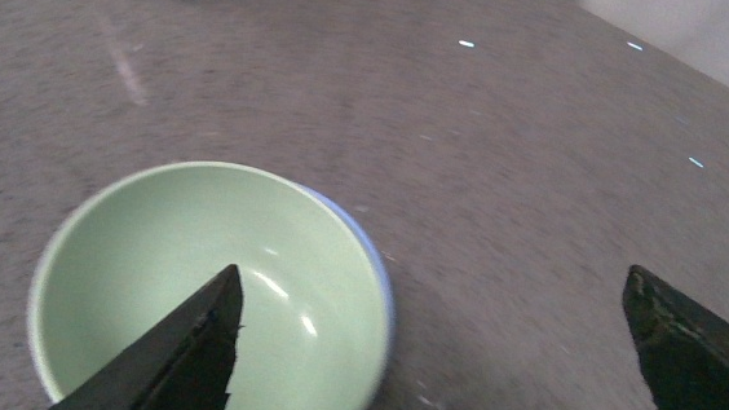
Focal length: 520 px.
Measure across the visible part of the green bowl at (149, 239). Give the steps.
Actual span ≈ 14.5 cm
Opposite edges: (51, 240), (380, 379)
Apparent span = sqrt((380 - 51)^2 + (379 - 240)^2) = 357 px
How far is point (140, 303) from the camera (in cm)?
24.2
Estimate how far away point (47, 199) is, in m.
0.295
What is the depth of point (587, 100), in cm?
41.5
